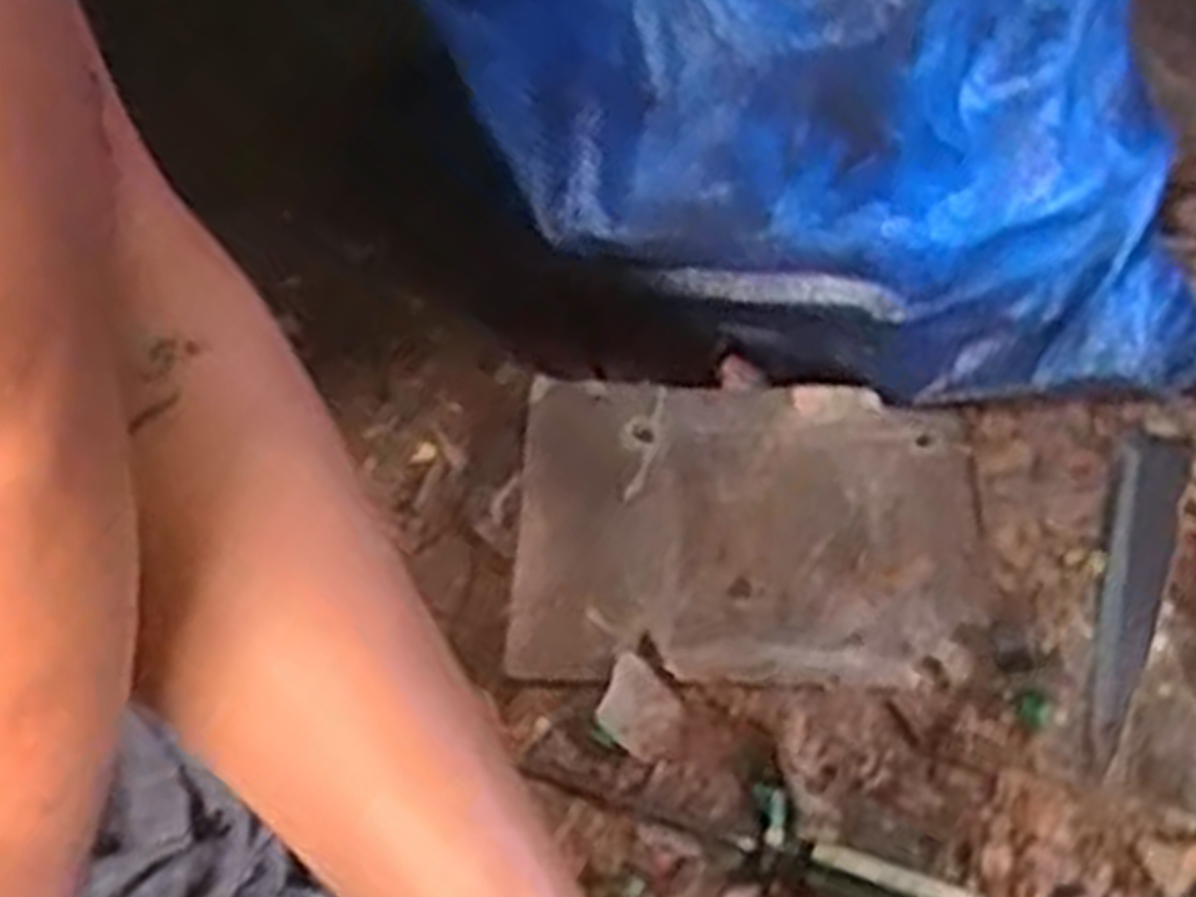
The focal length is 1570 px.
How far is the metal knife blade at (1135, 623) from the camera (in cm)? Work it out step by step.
Endpoints: (1159, 435), (1094, 772)
Physical size ~ 15.2 cm
Size in the image = sqrt((1159 - 1094)**2 + (772 - 435)**2) = 343 px
Depth = focal length * physical size / size in the image = 1570 * 15.2 / 343 = 69.6 cm
